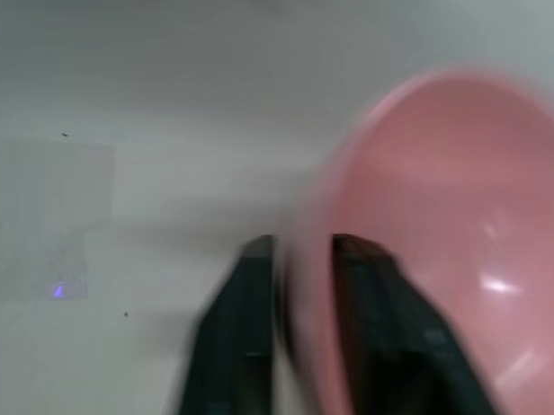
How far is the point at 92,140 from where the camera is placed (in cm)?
14.1

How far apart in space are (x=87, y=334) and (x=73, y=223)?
4.2 centimetres

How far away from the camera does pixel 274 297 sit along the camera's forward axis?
71 mm

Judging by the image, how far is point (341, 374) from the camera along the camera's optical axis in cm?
6.9

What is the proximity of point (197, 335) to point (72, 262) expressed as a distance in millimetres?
89

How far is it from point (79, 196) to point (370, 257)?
0.375 feet

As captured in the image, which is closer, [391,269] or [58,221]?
[391,269]

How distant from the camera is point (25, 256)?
0.407 feet

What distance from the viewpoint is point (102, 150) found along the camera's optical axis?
141 millimetres

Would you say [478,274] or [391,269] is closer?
[391,269]

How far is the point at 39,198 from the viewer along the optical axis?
0.130 meters

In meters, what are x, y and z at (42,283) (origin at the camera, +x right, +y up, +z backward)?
(-0.084, -0.027, -0.124)

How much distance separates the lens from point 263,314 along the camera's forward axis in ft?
0.211

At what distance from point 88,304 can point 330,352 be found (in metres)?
0.096

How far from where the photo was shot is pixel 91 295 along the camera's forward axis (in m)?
0.127

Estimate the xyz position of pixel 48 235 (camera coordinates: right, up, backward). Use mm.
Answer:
(-85, -10, -128)

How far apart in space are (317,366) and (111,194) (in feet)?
0.351

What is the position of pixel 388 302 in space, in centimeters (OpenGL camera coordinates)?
(2.1, -1.8, -6.6)

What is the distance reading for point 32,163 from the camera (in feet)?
0.433

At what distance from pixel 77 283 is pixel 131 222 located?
29 mm

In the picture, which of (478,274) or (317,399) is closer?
(317,399)
